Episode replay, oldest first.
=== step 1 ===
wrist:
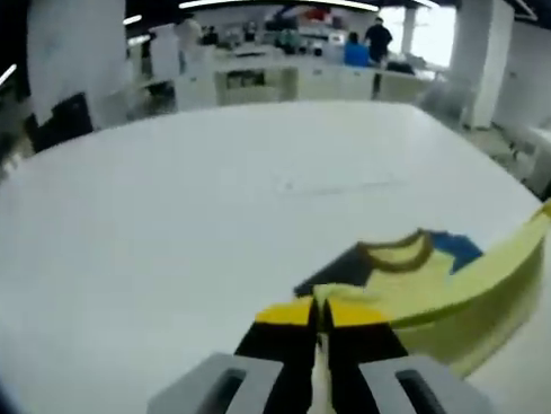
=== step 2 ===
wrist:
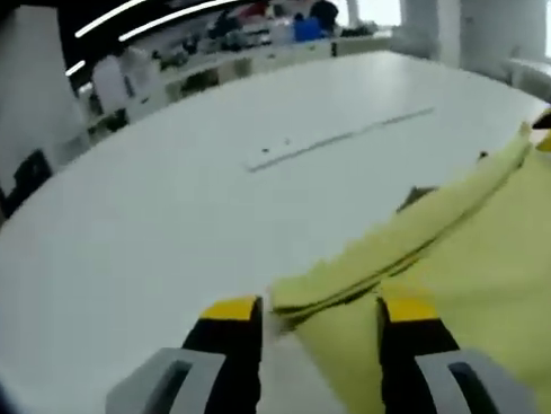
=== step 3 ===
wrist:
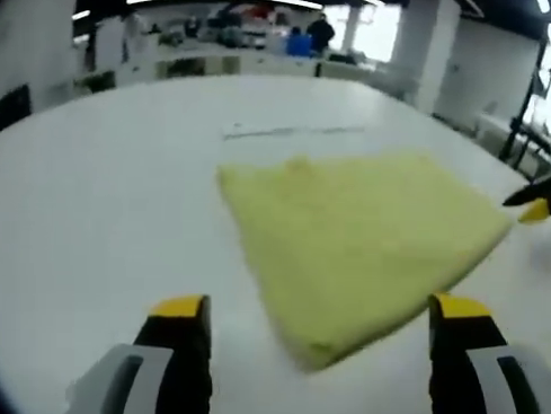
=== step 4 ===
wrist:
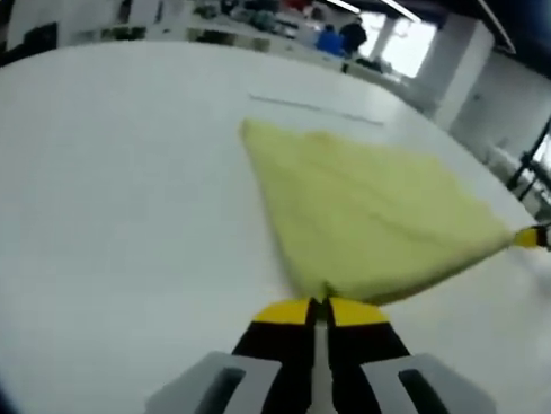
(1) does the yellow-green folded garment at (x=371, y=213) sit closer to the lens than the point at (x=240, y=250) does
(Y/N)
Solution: N.
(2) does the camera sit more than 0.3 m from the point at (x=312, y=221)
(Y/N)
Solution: N.
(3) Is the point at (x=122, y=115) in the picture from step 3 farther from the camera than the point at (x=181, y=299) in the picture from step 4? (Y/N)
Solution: Y.
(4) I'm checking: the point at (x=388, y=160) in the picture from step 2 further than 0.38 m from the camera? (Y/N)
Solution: N.
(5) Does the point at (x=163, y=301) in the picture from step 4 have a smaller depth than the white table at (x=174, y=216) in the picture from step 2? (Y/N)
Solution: Y.
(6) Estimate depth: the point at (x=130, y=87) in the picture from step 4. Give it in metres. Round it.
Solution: 0.3 m.
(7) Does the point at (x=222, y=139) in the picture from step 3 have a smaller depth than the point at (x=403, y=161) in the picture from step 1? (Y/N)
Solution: Y.
